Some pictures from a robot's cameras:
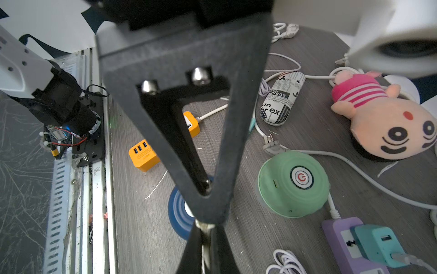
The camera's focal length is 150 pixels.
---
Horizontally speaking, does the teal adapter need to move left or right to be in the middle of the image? left
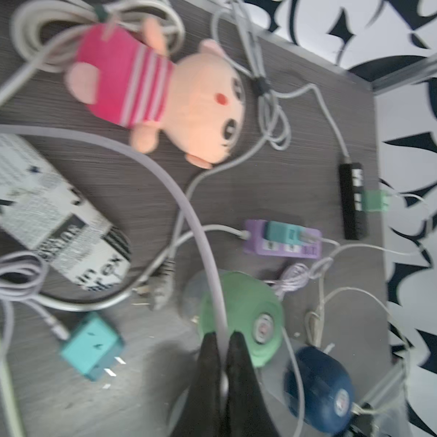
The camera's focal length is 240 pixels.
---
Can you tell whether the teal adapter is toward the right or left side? left
